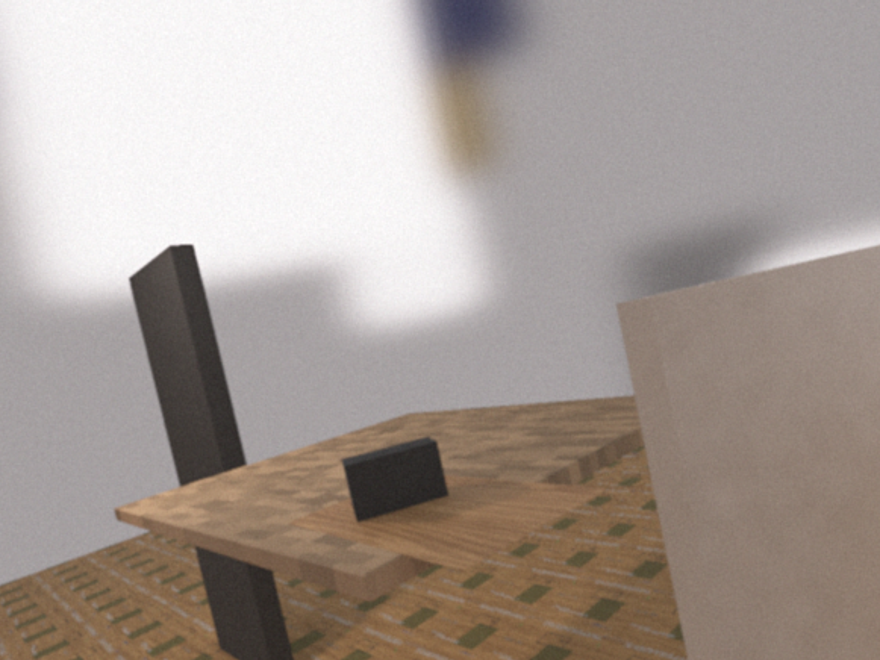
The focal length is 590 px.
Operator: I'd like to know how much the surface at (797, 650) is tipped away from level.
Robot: 90 deg.
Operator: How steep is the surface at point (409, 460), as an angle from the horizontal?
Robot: 90 deg.
